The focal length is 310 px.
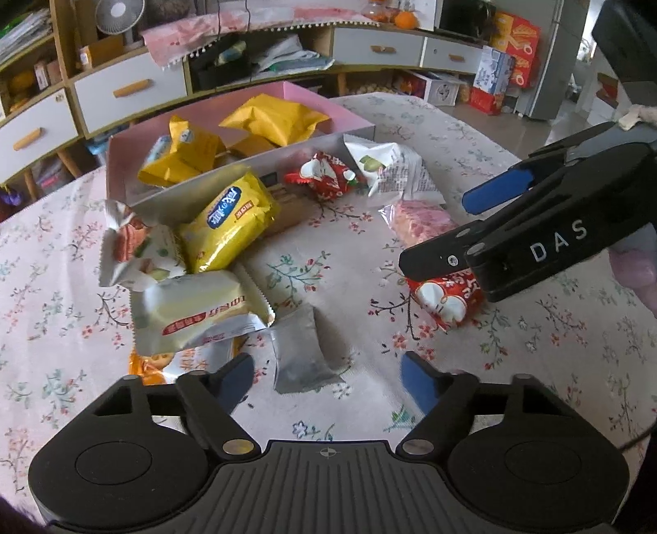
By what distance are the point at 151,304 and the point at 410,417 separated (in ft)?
0.540

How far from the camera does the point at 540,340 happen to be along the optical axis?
7.22 inches

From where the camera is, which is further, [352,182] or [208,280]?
[352,182]

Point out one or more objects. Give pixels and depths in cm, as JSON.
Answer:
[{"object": "small silver sachet", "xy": [304, 353], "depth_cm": 17.5}, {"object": "floral tablecloth", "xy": [534, 349], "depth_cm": 17.9}, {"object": "pale cream packet", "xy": [197, 311], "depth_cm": 16.7}, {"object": "yellow packet", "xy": [230, 222], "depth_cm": 19.1}]

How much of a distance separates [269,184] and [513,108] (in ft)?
6.602

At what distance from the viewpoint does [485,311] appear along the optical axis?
19.7 centimetres

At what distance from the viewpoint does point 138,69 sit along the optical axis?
2.045ft

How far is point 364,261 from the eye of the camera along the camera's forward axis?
0.220 metres

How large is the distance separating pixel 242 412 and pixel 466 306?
146mm

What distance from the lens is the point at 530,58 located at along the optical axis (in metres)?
1.046

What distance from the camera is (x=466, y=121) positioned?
126.0 cm

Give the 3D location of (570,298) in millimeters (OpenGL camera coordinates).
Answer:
(214, -13, -209)

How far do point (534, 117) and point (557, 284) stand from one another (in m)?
2.008

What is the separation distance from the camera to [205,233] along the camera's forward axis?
20.0cm

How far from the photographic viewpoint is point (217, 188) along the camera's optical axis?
219 mm

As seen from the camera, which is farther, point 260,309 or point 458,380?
point 260,309

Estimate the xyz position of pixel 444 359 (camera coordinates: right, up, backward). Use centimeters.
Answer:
(7.1, -4.6, -17.4)

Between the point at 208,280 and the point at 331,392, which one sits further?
the point at 208,280
